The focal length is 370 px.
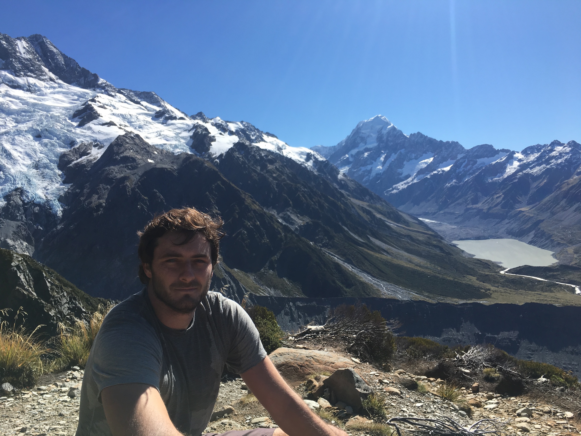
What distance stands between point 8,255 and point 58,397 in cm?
691

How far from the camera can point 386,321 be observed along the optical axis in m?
14.4

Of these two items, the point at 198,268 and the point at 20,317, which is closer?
the point at 198,268

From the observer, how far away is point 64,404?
5660 millimetres

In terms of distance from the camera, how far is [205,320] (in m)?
3.04

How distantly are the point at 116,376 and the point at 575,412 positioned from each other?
9188mm

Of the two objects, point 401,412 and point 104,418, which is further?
point 401,412

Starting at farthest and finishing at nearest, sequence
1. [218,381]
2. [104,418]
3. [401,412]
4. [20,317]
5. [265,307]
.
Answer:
[265,307] → [20,317] → [401,412] → [218,381] → [104,418]

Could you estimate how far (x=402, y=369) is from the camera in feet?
36.0

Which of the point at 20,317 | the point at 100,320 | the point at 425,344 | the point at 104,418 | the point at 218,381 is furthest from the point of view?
the point at 425,344

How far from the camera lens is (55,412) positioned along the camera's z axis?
5.34 meters

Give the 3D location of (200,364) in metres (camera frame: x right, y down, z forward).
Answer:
(-0.71, 1.16, 2.90)

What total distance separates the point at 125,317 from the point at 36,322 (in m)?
9.33

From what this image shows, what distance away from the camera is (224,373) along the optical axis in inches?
304

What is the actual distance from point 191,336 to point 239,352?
18.2 inches

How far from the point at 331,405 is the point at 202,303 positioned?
4.07m

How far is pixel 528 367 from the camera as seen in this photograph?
36.1 ft

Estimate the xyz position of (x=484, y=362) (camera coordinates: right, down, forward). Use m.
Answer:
(5.90, 4.41, 11.12)

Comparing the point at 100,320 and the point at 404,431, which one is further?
the point at 100,320

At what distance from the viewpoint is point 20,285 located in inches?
393

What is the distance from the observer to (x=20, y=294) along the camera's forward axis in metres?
9.73

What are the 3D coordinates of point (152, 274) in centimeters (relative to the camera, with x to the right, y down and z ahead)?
(-109, 45, 288)

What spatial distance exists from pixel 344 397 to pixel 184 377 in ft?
13.7
